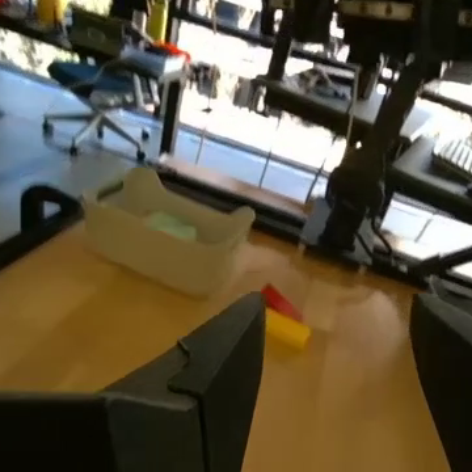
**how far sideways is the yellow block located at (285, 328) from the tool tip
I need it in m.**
0.025m to the left.

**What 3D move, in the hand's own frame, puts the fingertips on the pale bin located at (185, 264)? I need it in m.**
0.145m to the left, 0.147m down and 0.376m forward.

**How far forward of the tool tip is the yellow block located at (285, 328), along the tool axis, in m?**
0.355m.

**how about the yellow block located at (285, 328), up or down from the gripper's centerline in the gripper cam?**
Down.

